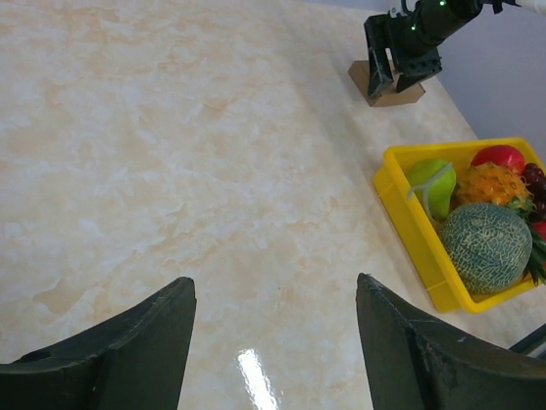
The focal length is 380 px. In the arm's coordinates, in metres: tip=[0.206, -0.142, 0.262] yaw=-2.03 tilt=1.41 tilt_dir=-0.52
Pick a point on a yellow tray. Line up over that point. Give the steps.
Yellow tray: at (448, 293)
Going straight down, the gripper lands at: (171, 384)
Offset right in the image ≈ 0.327 m
Offset up in the image ≈ 0.126 m
Image right, in the arm's axes = (cos(yaw), sin(yaw)) = (cos(-2.03), sin(-2.03)) = (-0.443, -0.896)
Image up, in the arm's axes = (-sin(yaw), cos(yaw)) = (0.896, -0.443)
Move = offset right * image right + offset up * image up = 0.327 * (-0.443, -0.896) + 0.126 * (0.896, -0.443) = (-0.032, -0.349) m
New position = tip + move = (0.206, -0.142) + (-0.032, -0.349) = (0.174, -0.491) m
Length of the move = sqrt((-0.032)^2 + (-0.349)^2) = 0.350 m
Lined up before moving (within 0.02 m)? 0.350 >= 0.02, so no
